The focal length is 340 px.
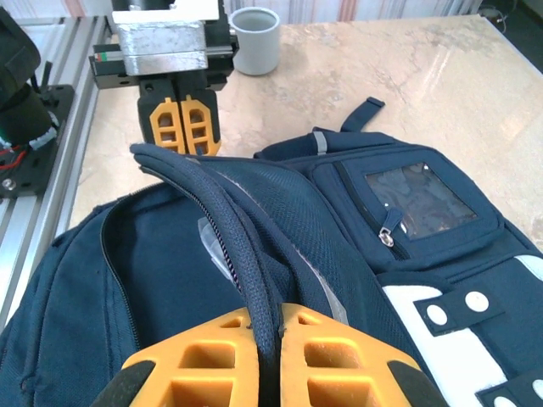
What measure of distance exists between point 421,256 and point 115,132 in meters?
0.404

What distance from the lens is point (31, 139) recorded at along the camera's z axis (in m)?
0.411

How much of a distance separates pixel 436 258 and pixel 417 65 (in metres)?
0.415

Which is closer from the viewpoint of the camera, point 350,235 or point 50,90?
point 350,235

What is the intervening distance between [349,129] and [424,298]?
27.6 centimetres

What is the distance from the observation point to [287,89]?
0.513m

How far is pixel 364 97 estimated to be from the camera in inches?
19.85

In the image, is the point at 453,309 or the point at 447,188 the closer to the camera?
the point at 453,309

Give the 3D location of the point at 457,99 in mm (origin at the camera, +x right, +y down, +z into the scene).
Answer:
(288, -156, 508)

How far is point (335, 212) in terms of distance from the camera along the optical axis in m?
0.286

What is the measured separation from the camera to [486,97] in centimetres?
51.3

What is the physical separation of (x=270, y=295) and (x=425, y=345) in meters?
0.188

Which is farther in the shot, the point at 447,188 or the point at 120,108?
the point at 120,108

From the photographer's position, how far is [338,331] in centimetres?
7.4

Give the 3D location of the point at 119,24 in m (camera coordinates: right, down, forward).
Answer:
(-0.072, -0.085, 0.159)

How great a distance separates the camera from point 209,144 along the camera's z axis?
9.86 inches

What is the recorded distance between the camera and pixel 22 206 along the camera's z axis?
38.2 centimetres

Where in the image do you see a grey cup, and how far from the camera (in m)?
(255, 40), 0.474 m
